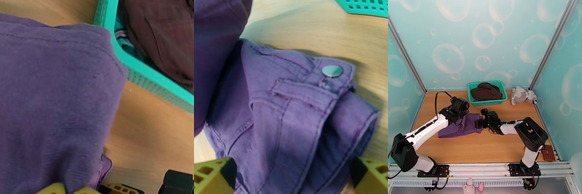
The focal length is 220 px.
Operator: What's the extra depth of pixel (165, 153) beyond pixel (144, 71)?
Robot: 153 millimeters
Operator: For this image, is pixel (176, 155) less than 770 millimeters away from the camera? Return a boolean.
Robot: true
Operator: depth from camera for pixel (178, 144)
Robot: 419 millimeters
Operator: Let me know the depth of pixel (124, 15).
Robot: 291 millimeters
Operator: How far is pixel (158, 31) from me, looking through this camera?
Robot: 281 millimeters
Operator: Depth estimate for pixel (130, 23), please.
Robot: 281 millimeters
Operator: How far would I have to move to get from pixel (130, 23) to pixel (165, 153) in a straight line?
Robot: 247 millimeters
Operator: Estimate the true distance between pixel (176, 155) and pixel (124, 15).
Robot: 286 millimeters
